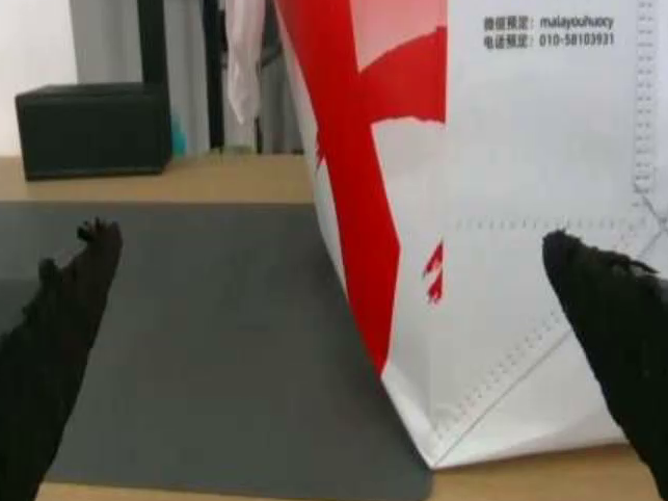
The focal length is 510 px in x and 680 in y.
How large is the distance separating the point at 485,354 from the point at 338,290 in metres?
0.193

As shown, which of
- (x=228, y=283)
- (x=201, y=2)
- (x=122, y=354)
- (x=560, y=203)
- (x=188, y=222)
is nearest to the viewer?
(x=560, y=203)

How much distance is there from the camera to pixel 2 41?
0.810 m

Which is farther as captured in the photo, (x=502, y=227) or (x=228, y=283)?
(x=228, y=283)

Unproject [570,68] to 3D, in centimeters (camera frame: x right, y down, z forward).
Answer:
(10.5, -6.1, 23.4)

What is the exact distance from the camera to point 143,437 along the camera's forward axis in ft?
0.935

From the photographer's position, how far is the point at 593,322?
110 mm

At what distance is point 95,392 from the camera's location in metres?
0.314

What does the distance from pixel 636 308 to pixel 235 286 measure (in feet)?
1.207

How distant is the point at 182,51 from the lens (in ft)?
4.647

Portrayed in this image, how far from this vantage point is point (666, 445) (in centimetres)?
9.3

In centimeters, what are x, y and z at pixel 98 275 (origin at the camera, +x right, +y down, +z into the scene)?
(-5.2, 0.4, 10.7)

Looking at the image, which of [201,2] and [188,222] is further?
[201,2]

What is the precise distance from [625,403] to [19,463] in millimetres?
110

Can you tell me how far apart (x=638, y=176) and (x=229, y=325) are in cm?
27.1

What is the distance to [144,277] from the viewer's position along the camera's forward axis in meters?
0.448

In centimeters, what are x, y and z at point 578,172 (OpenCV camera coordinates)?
(11.1, -2.7, 24.2)

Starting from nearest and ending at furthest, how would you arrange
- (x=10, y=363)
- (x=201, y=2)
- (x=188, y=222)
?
(x=10, y=363) → (x=188, y=222) → (x=201, y=2)

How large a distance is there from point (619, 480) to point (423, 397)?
107 millimetres

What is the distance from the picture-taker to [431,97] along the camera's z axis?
23.5 cm

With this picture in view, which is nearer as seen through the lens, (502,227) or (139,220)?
(502,227)

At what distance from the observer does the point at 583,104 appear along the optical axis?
237mm

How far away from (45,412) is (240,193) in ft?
1.902
